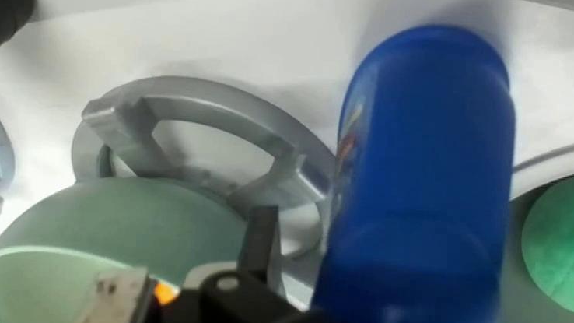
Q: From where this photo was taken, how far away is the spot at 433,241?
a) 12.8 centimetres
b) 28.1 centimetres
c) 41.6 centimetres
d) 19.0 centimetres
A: a
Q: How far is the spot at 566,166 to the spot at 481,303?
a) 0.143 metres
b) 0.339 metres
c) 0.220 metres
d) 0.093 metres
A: d
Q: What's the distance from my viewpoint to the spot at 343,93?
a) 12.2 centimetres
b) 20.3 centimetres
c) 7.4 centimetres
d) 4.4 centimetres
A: b
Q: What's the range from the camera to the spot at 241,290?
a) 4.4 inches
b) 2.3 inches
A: a
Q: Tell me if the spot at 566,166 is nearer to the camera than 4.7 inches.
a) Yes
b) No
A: b
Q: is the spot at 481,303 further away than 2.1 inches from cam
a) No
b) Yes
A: b
